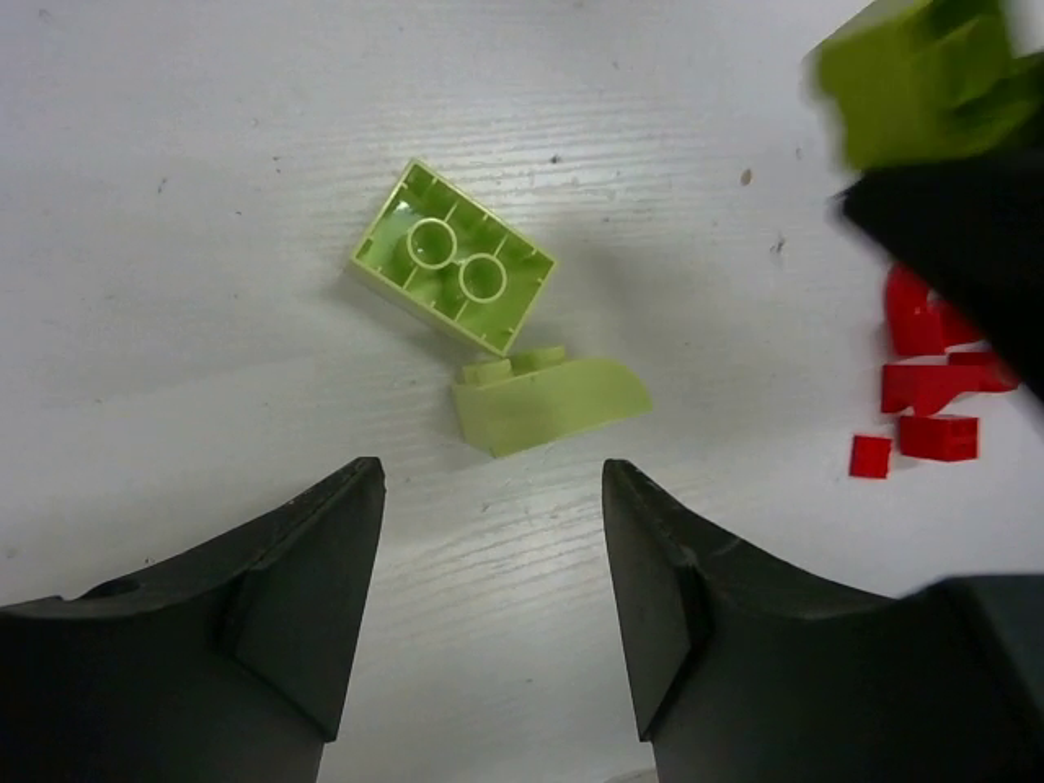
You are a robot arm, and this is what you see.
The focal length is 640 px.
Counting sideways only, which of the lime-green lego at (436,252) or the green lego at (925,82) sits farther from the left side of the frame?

the green lego

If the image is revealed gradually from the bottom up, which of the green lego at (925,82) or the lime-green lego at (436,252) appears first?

the lime-green lego

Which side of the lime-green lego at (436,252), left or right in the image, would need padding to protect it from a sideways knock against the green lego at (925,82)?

right

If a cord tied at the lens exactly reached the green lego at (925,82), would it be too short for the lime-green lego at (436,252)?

yes

